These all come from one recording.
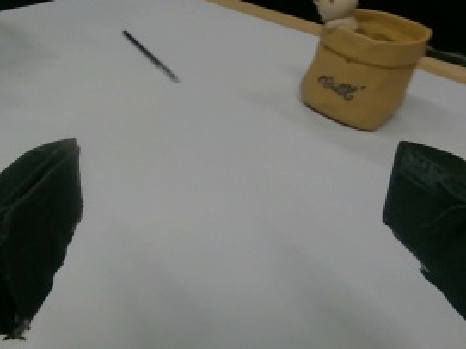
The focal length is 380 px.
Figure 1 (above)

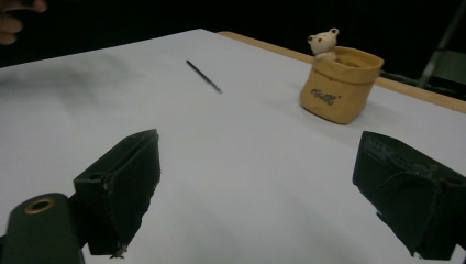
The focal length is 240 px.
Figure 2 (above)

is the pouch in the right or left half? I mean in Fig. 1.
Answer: right
